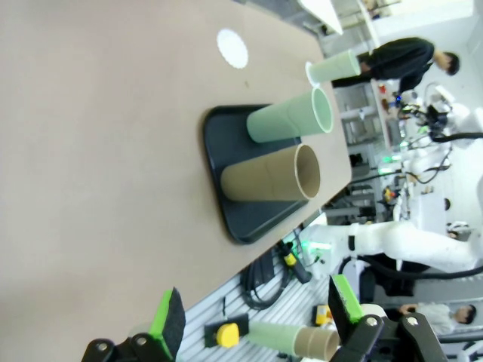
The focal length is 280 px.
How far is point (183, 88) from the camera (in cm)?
44.4
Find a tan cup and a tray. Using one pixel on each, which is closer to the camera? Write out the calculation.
Tan cup: at (284, 175), depth: about 38.6 cm
Tray: at (229, 143), depth: about 51.4 cm
Depths: 38.6 < 51.4
Answer: tan cup
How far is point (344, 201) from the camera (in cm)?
255.0
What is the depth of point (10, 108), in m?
0.230
